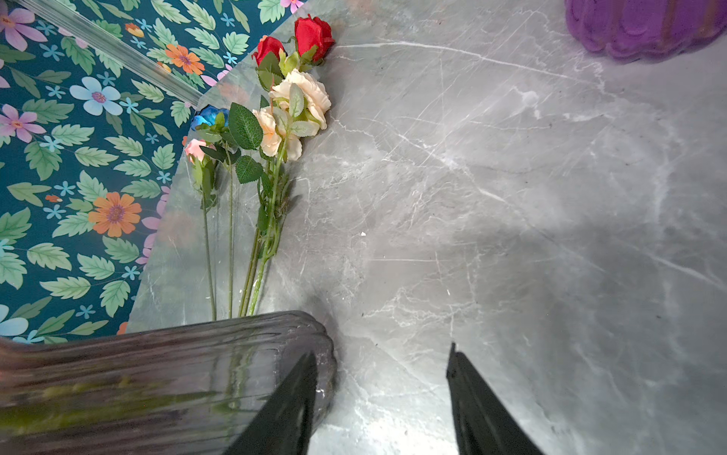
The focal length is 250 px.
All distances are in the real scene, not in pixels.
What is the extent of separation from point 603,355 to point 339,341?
0.188 metres

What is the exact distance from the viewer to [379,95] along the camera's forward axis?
30.0 cm

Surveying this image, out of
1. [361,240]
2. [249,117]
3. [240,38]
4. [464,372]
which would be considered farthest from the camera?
[240,38]

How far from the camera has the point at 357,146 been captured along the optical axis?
29.6cm

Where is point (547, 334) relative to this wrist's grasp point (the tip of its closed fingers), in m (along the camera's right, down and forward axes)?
(0.101, 0.013, 0.057)

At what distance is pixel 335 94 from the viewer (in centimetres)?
35.2

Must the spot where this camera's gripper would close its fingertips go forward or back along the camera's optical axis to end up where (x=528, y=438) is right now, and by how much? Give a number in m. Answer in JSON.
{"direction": "back", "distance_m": 0.036}

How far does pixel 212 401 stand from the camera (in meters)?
0.162

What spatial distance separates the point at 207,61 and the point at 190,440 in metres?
0.830

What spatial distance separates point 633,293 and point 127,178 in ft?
3.154

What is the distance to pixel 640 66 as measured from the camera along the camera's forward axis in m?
0.164

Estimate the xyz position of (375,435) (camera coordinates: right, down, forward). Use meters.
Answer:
(-0.003, 0.152, 0.192)

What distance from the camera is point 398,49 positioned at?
11.96 inches

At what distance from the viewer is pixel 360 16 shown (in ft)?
1.218

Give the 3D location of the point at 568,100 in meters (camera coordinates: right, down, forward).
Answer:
(0.135, -0.080, 0.182)

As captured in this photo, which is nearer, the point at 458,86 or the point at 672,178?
the point at 672,178

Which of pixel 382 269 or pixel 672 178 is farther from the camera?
pixel 382 269

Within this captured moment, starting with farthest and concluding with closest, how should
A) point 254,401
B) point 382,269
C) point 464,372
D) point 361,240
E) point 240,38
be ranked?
point 240,38, point 361,240, point 382,269, point 254,401, point 464,372

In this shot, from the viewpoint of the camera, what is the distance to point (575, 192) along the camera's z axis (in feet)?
0.537

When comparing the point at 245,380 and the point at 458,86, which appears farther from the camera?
the point at 458,86

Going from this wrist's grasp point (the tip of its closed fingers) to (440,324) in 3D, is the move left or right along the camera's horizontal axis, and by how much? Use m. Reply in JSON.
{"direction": "right", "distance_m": 0.046}

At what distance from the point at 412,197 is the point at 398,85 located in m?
0.134

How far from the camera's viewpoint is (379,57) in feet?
1.051

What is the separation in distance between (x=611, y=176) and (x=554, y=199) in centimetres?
3.2

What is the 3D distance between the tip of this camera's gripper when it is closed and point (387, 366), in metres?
0.122

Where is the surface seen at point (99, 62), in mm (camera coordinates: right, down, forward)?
(-712, -372, 644)

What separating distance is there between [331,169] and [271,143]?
8.7cm
